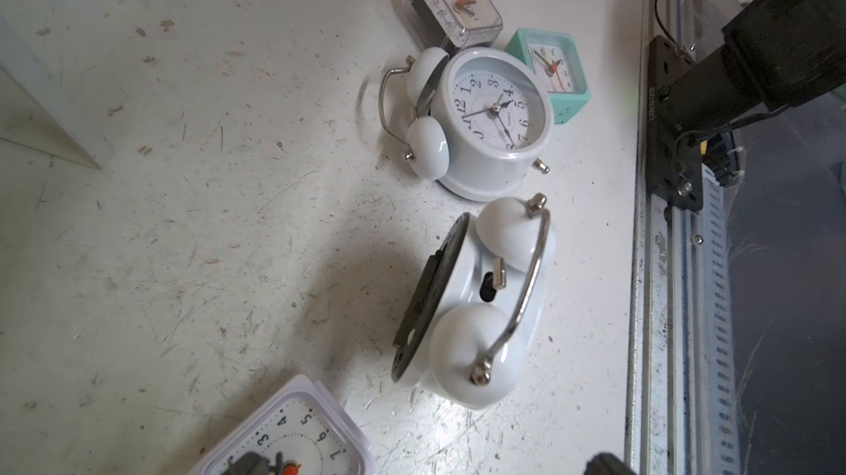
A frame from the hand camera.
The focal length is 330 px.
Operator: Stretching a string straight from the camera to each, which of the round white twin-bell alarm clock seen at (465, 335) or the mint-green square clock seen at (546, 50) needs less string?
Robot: the round white twin-bell alarm clock
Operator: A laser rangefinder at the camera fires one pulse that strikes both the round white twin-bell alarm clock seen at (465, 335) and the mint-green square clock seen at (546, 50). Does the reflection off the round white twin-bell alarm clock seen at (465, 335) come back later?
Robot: no
